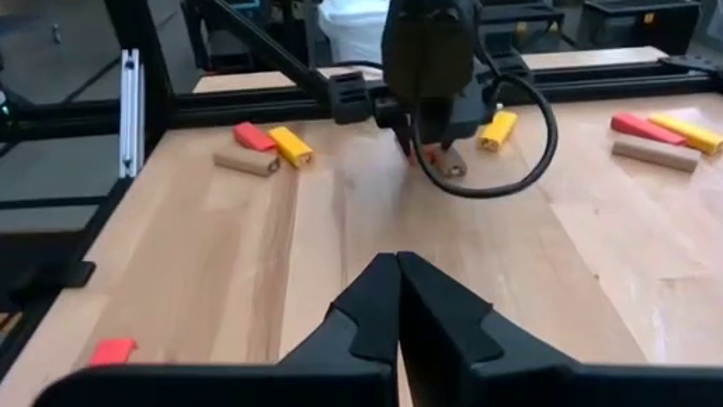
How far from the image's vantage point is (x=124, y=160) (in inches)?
19.53

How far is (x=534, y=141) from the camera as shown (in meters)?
0.506

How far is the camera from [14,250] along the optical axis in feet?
5.460

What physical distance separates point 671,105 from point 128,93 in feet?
2.139

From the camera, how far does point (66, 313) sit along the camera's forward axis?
33.9cm

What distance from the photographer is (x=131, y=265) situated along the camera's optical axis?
0.378 m

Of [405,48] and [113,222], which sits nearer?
[405,48]

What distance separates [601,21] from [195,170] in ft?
7.286

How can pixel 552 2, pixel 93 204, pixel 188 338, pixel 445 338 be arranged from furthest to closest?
pixel 552 2 > pixel 93 204 > pixel 188 338 > pixel 445 338

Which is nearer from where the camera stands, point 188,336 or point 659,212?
point 188,336

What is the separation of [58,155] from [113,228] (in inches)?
90.78

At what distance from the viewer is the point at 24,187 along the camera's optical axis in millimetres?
2048

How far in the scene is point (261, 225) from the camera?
41.2 centimetres

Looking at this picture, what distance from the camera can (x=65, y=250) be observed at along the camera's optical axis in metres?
0.394

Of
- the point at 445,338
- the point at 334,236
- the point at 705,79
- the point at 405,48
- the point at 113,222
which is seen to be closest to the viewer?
the point at 445,338

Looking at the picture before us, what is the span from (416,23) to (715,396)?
26.6 centimetres

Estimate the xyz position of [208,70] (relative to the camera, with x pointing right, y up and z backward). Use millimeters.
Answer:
(-866, 750, -2523)

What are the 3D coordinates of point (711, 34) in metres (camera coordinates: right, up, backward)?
(2.326, 1.127, -2.992)

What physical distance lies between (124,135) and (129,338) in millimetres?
282

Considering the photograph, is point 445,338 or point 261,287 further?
point 261,287

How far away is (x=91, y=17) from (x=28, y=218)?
3268 millimetres

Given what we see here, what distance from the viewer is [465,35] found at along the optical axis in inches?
10.79

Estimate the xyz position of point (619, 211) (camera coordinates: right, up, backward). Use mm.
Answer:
(228, -7, -403)
